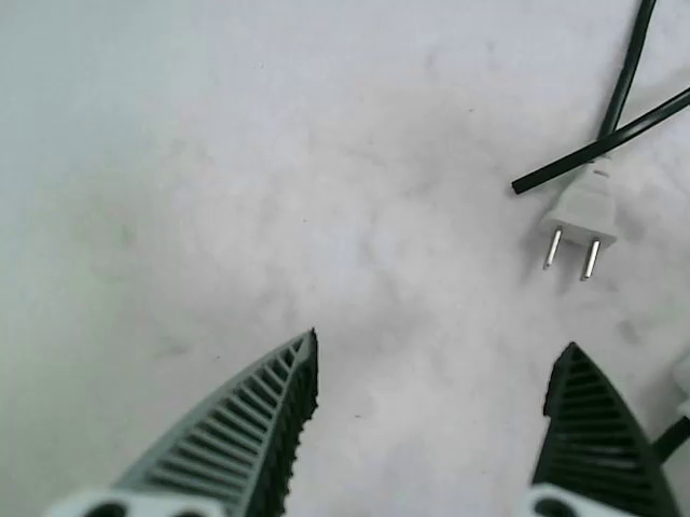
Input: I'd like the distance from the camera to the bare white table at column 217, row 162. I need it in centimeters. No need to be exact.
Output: It's about 18 cm away.
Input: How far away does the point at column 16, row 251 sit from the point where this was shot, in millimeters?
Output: It's roughly 181 mm from the lens.
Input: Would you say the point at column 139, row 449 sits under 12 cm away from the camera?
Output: no
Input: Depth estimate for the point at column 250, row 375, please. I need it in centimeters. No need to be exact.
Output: Roughly 11 cm from the viewpoint.
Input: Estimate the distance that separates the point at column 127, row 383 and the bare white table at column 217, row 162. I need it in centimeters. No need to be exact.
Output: My estimate is 8 cm.
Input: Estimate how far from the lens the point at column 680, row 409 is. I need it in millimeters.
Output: Looks like 145 mm.
